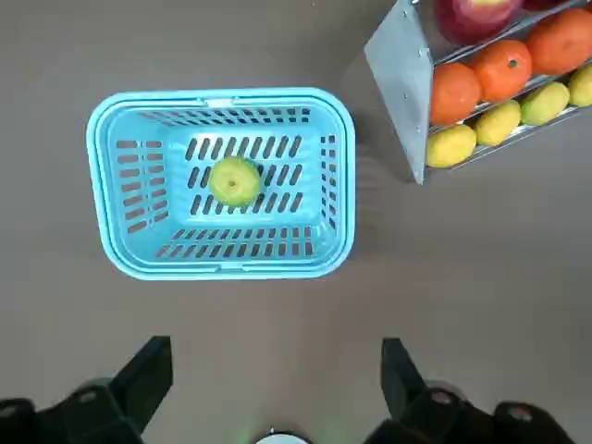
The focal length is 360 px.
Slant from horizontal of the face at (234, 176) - 9 deg
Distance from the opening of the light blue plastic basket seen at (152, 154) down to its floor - 179 millimeters
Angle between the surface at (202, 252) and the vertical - 6 deg
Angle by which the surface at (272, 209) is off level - 1 deg
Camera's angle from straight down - 12 deg
